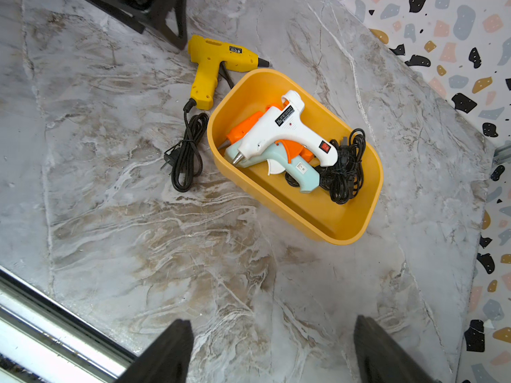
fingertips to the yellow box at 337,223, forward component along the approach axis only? 9.8 inches
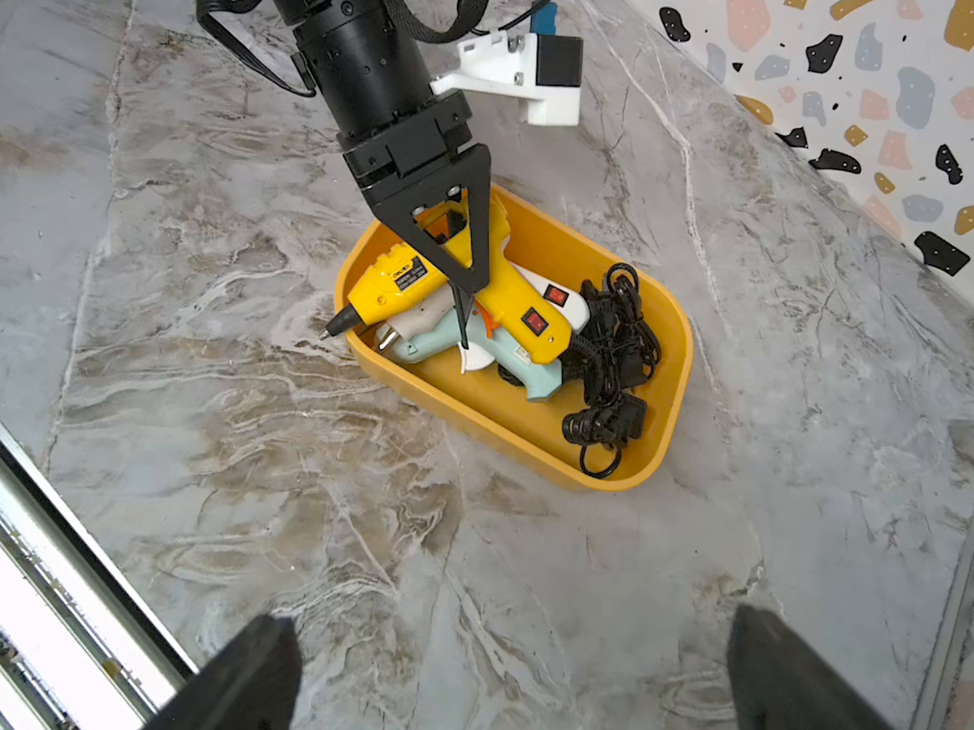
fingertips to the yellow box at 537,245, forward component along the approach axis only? 14.2 inches
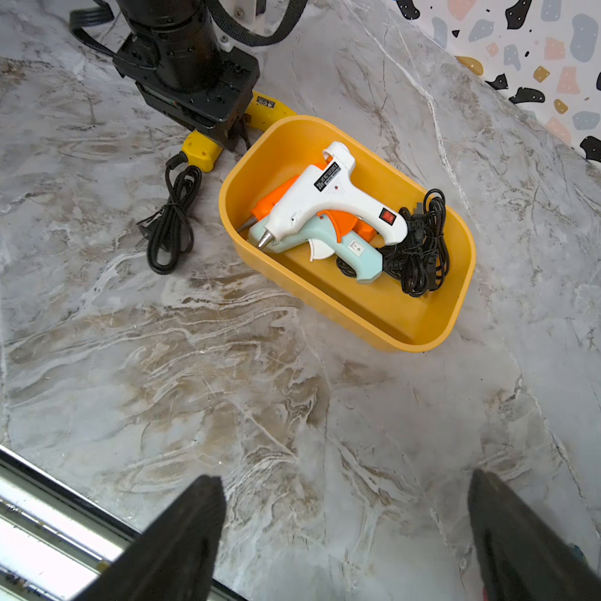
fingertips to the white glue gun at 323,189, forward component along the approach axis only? 9.9 inches
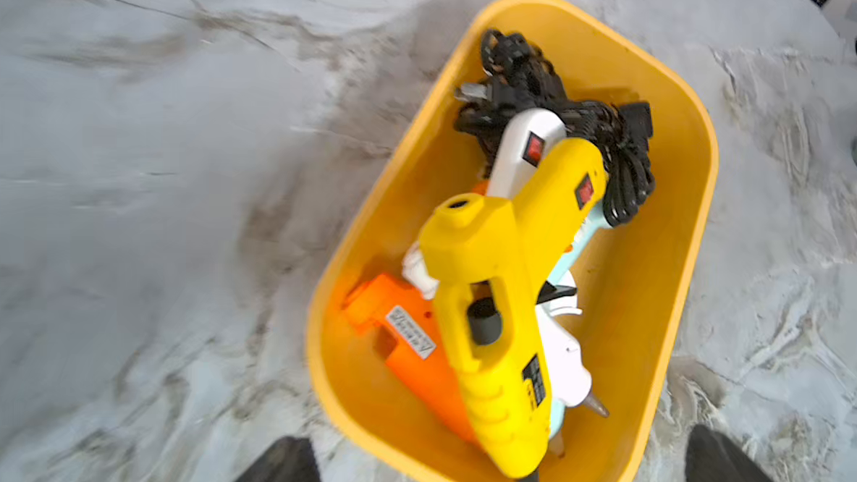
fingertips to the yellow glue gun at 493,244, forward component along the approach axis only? 3.1 inches
